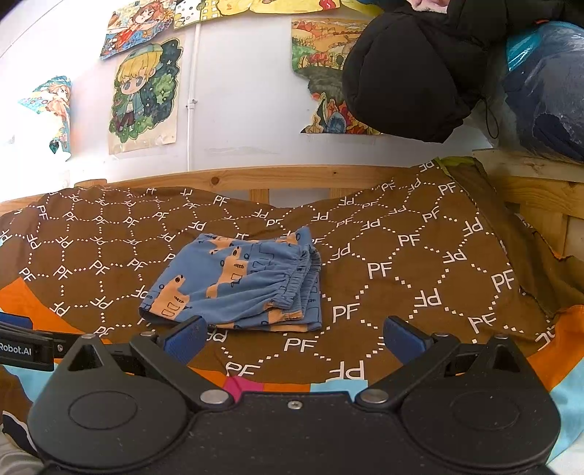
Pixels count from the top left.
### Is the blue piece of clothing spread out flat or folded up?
The blue piece of clothing is folded up.

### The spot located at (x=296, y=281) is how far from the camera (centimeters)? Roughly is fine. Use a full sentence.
The spot located at (x=296, y=281) sits 32 centimetres from the camera.

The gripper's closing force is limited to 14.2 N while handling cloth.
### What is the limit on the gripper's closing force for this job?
14.2 N

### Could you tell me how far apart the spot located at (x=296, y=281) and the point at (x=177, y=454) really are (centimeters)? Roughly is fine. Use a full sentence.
The straight-line distance between the spot located at (x=296, y=281) and the point at (x=177, y=454) is 29 centimetres.

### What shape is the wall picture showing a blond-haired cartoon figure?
Rectangular

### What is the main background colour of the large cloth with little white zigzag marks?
Dark brown

